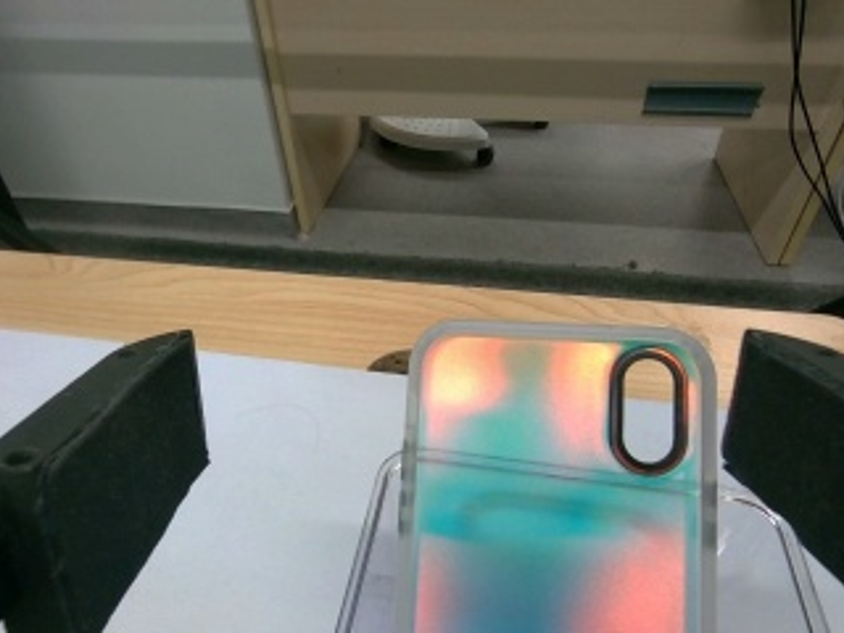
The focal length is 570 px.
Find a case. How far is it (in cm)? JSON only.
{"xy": [563, 486], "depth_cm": 14.3}
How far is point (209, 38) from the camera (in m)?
1.224
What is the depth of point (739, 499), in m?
0.213
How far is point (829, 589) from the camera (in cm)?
19.1
